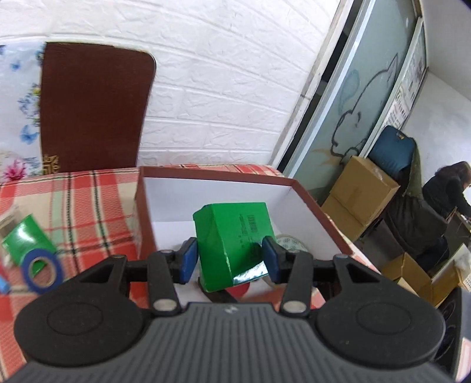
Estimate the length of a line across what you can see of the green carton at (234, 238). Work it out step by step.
Real span ≈ 5.6 cm
Endpoints: (231, 203), (239, 284)
Apparent span = √((239 - 231)² + (284 - 203)²) = 81 px
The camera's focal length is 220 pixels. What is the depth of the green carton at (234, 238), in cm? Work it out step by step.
Depth = focal length × real span / apparent span = 220 × 5.6 / 81 = 15.2 cm
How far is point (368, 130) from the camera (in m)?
1.20
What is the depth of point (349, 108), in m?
0.86
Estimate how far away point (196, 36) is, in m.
0.36
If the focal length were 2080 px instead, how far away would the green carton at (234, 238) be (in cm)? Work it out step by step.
Depth = focal length × real span / apparent span = 2080 × 5.6 / 81 = 143.8 cm
